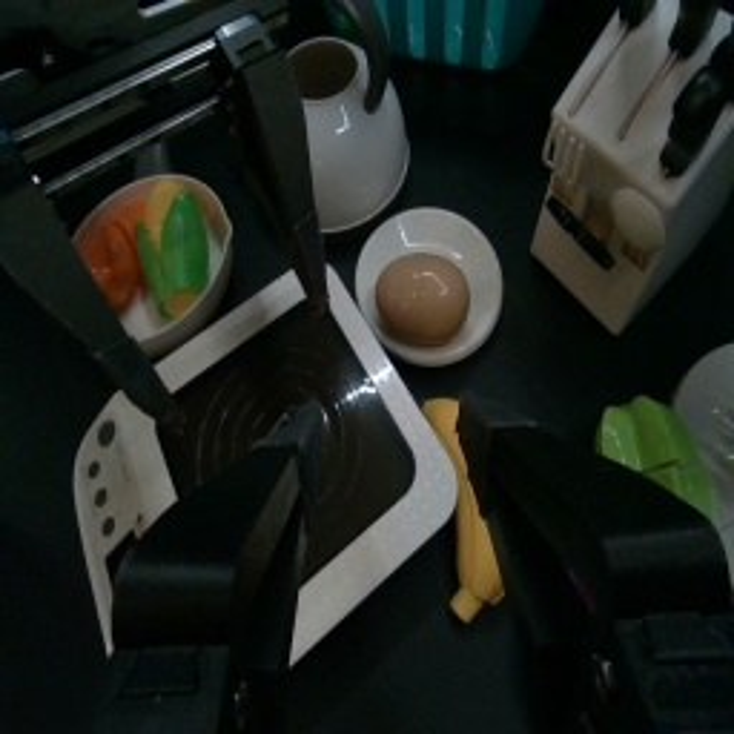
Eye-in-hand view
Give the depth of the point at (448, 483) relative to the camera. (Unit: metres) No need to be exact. approx. 0.22 m
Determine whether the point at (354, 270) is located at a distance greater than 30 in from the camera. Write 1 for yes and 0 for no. 0
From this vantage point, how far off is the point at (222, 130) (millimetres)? approx. 357 mm
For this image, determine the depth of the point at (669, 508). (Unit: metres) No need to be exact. approx. 0.08 m
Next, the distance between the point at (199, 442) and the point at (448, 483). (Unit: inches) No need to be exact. approx. 5 in
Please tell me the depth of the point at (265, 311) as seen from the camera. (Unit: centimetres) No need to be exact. approx. 26 cm
